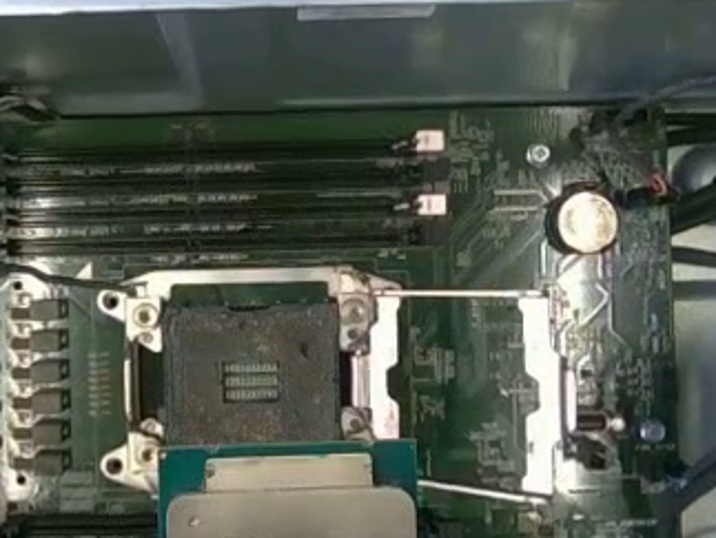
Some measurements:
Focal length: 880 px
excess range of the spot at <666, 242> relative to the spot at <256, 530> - 16 cm.
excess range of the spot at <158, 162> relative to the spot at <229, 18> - 10 cm.
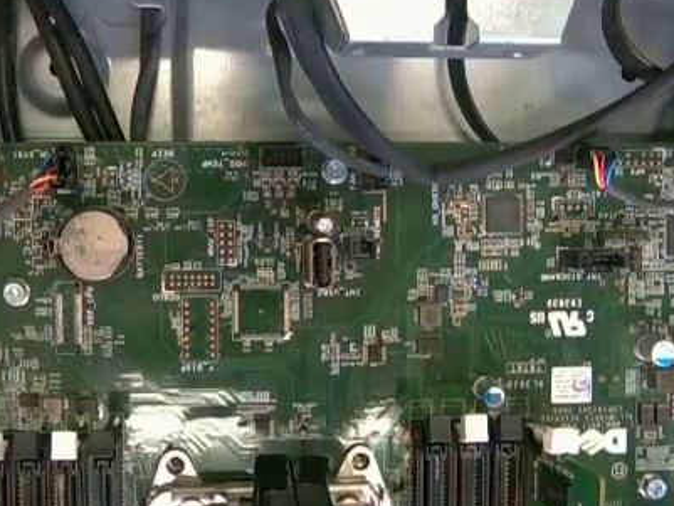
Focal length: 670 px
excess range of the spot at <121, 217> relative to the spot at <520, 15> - 7 cm.
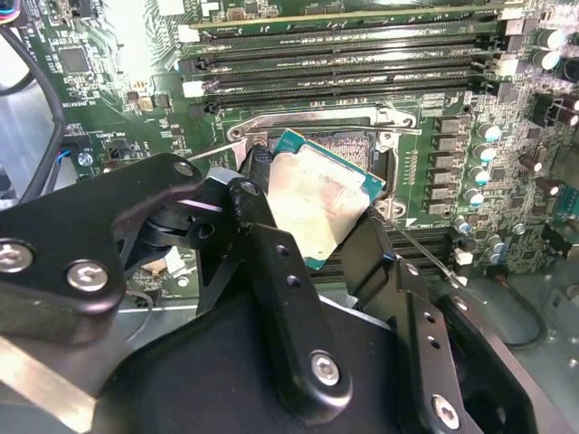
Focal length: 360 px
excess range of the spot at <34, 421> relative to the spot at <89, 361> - 13 cm.
